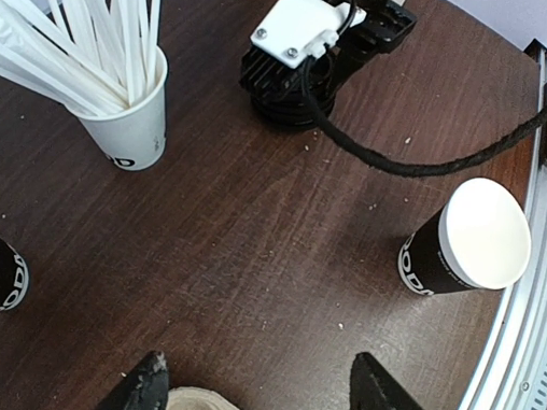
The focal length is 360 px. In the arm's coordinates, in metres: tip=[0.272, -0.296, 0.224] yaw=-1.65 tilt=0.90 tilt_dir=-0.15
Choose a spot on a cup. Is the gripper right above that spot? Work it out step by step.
Cup: pixel (475, 243)
Spot straight below the gripper: (238, 360)
Gap right in the picture ≈ 0.167 m
Gap up in the picture ≈ 0.071 m
Picture right, in the arm's axes = (cos(yaw), sin(yaw)) = (cos(-1.65), sin(-1.65)) = (-0.079, -0.997)
Picture up, in the arm's axes = (-sin(yaw), cos(yaw)) = (0.997, -0.079)
Move = gap right * picture right + gap up * picture up = 0.167 * (-0.079, -0.997) + 0.071 * (0.997, -0.079) = (0.058, -0.172) m
New position = tip + move = (0.272, -0.296) + (0.058, -0.172) = (0.330, -0.468) m
Distance to move = sqrt(0.058^2 + (-0.172)^2) = 0.182 m
Lined up (within 0.02 m)? 0.182 >= 0.02, so no
